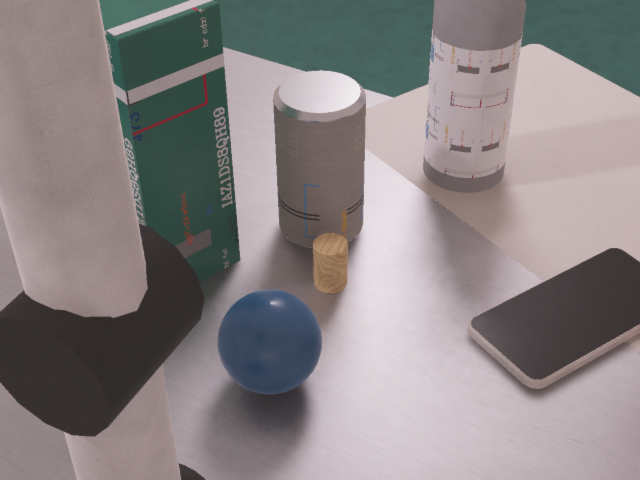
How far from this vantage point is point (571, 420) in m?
0.611

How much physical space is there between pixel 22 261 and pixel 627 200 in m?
0.549

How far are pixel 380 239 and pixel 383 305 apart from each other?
0.074m

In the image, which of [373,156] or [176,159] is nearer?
[176,159]

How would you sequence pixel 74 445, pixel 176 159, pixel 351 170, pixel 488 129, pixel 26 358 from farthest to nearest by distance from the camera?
pixel 488 129, pixel 351 170, pixel 176 159, pixel 74 445, pixel 26 358

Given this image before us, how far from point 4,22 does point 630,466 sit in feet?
1.465

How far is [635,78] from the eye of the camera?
2692mm

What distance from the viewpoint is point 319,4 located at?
3069 millimetres

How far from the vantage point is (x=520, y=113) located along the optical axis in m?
0.889

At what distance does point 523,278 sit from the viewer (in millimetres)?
715

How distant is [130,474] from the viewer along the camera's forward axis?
454 millimetres

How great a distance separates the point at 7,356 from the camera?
15.93 inches

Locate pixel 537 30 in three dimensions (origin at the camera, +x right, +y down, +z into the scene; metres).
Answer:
(0.653, -0.629, 2.918)

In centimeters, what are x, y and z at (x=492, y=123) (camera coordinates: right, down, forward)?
(13.4, -9.1, 75.7)

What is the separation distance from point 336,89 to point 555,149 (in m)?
0.249

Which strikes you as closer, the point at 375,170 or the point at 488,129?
the point at 488,129

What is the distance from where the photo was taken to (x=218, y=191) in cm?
68.0
